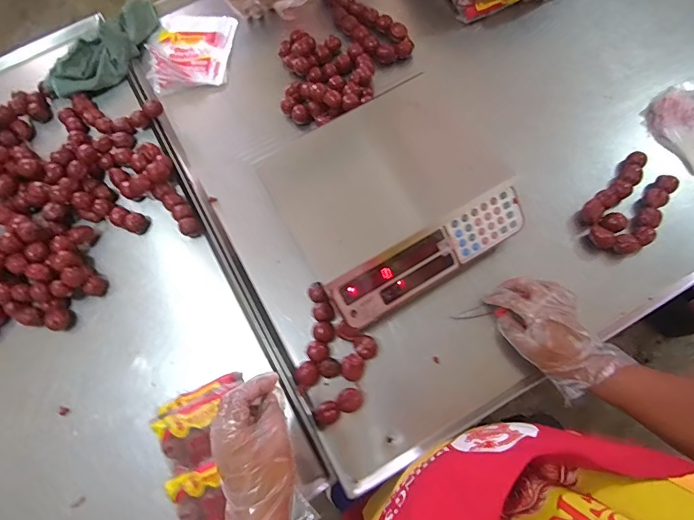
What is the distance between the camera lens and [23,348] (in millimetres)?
752

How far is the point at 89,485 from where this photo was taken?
25.95 inches

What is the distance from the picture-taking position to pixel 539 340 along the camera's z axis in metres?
0.625

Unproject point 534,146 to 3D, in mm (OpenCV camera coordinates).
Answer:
(476, -287, 1063)

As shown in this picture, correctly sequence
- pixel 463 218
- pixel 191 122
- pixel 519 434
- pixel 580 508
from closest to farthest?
1. pixel 580 508
2. pixel 519 434
3. pixel 463 218
4. pixel 191 122

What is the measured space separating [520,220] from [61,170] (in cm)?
81.9

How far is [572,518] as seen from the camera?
0.278m

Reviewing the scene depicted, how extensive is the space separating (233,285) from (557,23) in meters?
0.884

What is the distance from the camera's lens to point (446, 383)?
726 mm

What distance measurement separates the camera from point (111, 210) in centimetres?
78.8

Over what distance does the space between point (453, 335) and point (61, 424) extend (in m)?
0.659

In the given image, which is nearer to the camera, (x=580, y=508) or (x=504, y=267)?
(x=580, y=508)

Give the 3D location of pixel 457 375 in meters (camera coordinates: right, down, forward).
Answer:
(0.193, 0.201, 0.731)

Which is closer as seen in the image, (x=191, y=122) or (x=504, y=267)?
(x=504, y=267)

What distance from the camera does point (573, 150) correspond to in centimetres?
95.9

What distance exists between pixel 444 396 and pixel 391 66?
2.205 ft

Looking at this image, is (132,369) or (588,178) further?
(588,178)

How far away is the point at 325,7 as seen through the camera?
2.899 feet

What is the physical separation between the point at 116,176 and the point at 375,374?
0.600 meters

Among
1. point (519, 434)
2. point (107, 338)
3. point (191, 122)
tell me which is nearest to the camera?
point (519, 434)

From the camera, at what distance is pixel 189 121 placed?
87.6 centimetres

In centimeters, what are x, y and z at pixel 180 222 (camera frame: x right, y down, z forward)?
(-29.4, -6.6, 75.5)

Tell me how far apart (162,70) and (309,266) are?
0.522 m
